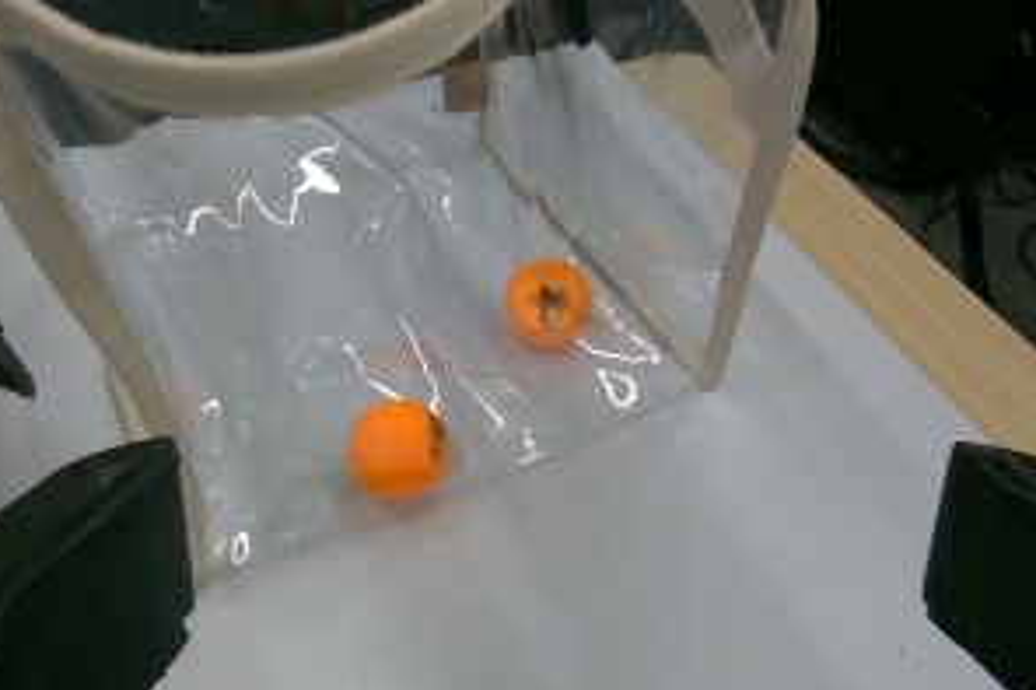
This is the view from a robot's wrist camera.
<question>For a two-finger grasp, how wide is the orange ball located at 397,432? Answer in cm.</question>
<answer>3.9</answer>
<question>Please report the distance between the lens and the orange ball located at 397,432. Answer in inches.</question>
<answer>11.4</answer>
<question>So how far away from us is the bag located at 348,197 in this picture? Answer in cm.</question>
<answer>39.7</answer>
